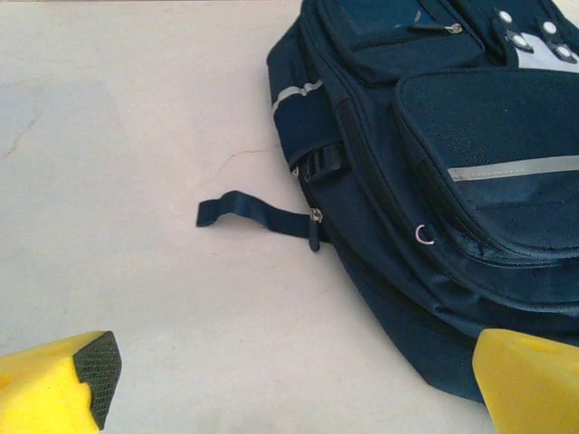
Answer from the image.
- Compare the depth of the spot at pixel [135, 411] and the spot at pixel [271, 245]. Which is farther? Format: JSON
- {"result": "spot at pixel [271, 245]"}
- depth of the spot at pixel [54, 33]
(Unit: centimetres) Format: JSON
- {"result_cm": 43.7}
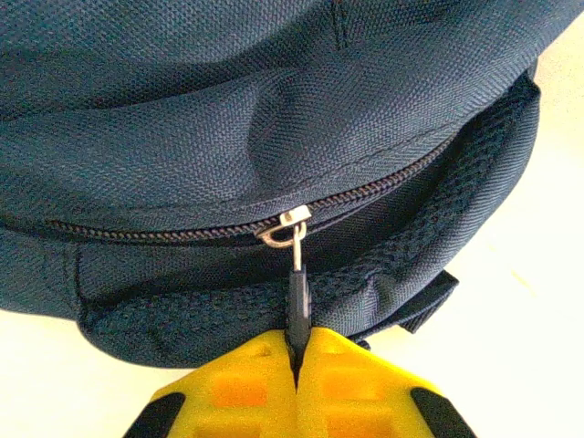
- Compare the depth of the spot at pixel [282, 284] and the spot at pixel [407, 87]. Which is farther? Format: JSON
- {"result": "spot at pixel [282, 284]"}
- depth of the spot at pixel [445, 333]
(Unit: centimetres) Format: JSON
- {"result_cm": 14.0}
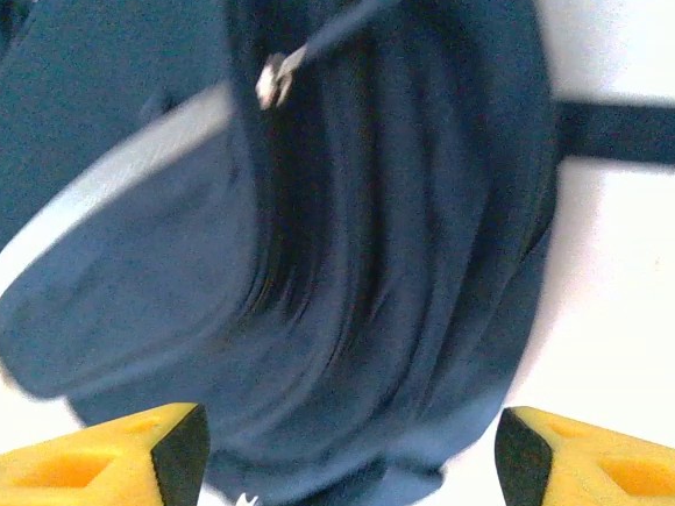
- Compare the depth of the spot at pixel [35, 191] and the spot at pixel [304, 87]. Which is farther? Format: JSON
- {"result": "spot at pixel [35, 191]"}
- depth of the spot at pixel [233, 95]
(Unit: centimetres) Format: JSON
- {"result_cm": 12.4}
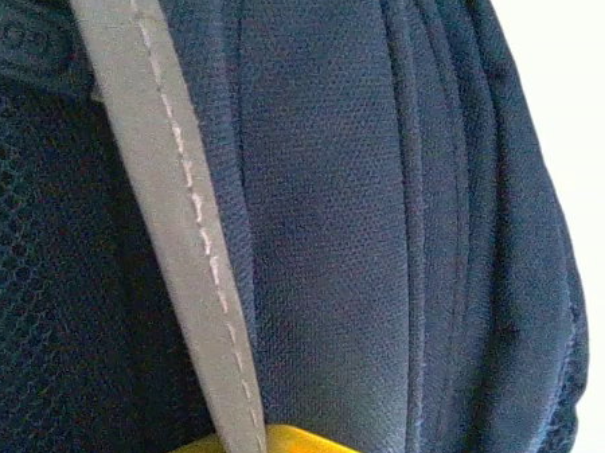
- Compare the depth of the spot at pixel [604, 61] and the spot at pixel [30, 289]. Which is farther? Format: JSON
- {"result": "spot at pixel [604, 61]"}
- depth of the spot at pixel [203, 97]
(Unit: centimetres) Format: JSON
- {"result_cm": 7.4}
